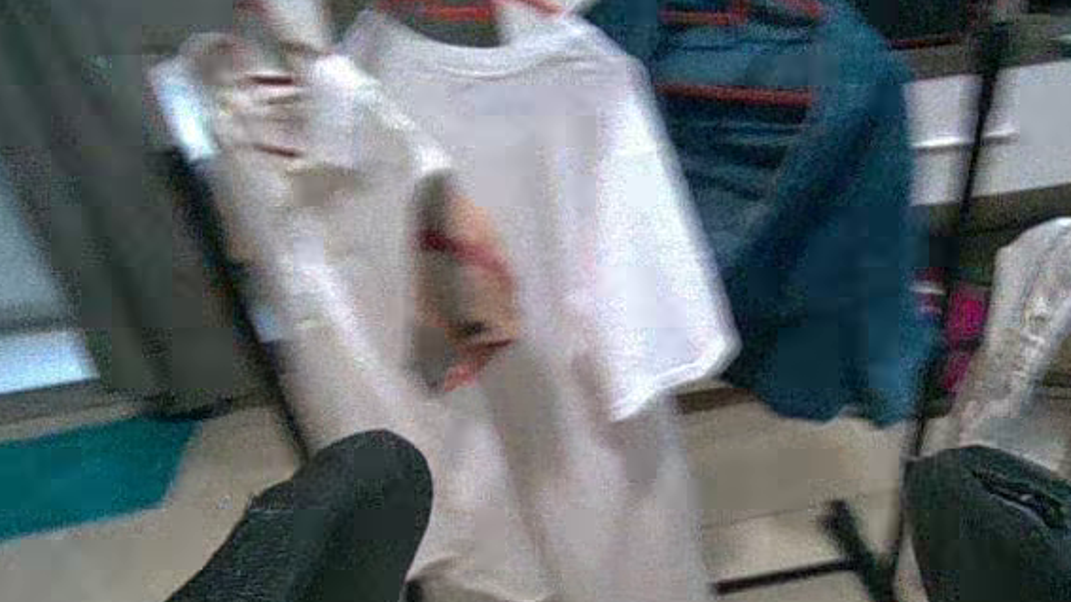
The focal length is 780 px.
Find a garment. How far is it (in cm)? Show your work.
Position in the image: (805, 205)
Endpoints: (739, 23), (891, 421)
Span in pixels = sqrt((891 - 739)**2 + (421 - 23)**2) = 426 px
Actual span ~ 35.3 cm
Depth = focal length * actual span / span in pixels = 780 * 35.3 / 426 = 64.6 cm
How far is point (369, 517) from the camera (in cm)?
8.2
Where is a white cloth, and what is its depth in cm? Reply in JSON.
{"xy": [564, 531], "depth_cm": 79.5}
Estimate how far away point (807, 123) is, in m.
0.576
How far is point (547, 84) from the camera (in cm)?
55.0
